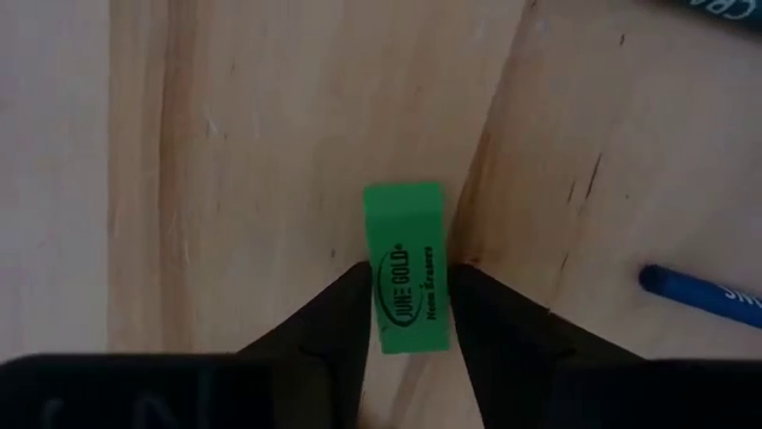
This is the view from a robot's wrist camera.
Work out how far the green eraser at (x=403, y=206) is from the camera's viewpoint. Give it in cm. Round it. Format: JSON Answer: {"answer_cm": 10}
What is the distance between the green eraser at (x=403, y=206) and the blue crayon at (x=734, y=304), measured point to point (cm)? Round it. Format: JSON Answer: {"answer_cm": 9}
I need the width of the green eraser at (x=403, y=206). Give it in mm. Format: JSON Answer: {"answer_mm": 19}
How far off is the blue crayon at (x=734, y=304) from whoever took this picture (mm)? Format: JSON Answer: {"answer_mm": 103}
